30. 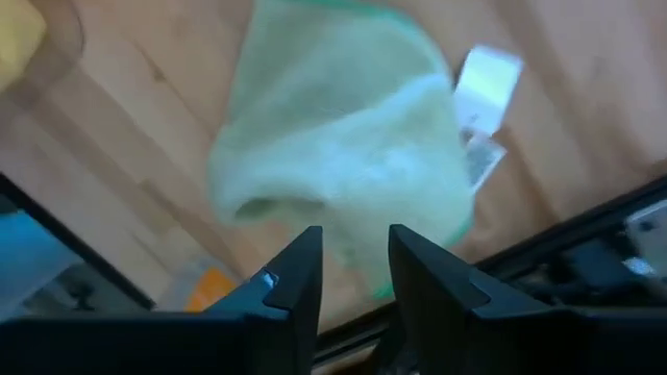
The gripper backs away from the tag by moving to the left.
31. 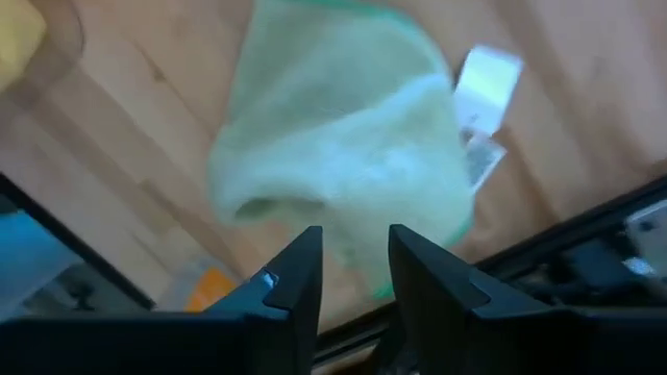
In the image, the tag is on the right.
